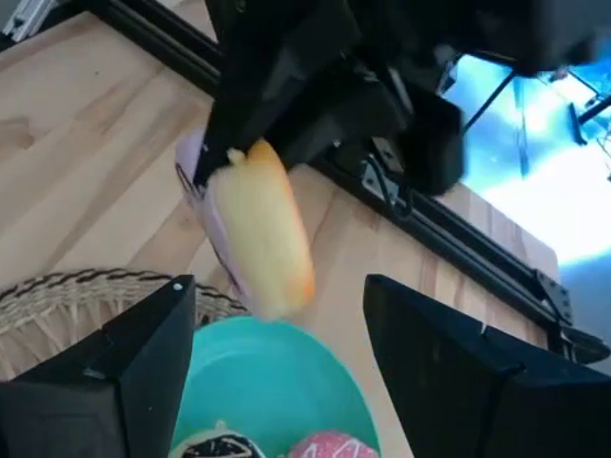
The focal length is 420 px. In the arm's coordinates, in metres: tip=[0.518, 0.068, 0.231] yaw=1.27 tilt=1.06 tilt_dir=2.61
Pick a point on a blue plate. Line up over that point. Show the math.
Blue plate: at (270, 383)
Going straight down, the gripper lands at: (131, 446)
Error right in the picture: about 0.106 m
Error up in the picture: about 0.054 m
Picture right, in the arm's axes = (cos(yaw), sin(yaw)) = (cos(1.27), sin(1.27)) = (0.296, 0.955)
Picture up, in the arm's axes = (-sin(yaw), cos(yaw)) = (-0.955, 0.296)
Move = error right * picture right + error up * picture up = 0.106 * (0.296, 0.955) + 0.054 * (-0.955, 0.296) = (-0.020, 0.117) m
Goal = tip + move = (0.518, 0.068) + (-0.020, 0.117) = (0.498, 0.185) m
Length of the move = sqrt((-0.020)^2 + 0.117^2) = 0.119 m
Already lined up (within 0.02 m)? 0.119 >= 0.02, so no
